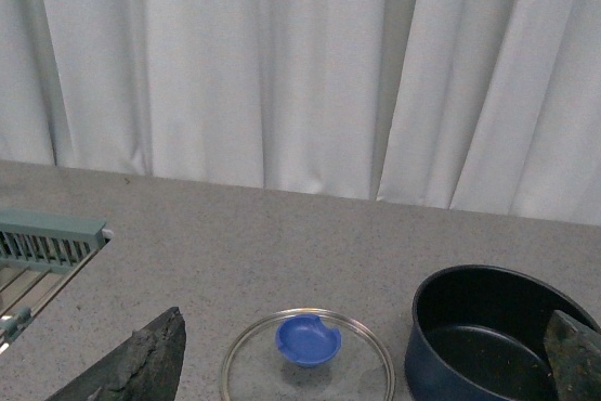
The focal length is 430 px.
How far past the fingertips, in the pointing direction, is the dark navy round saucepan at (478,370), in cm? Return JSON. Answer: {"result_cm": 23.6}
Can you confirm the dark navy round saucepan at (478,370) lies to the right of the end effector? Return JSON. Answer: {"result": true}
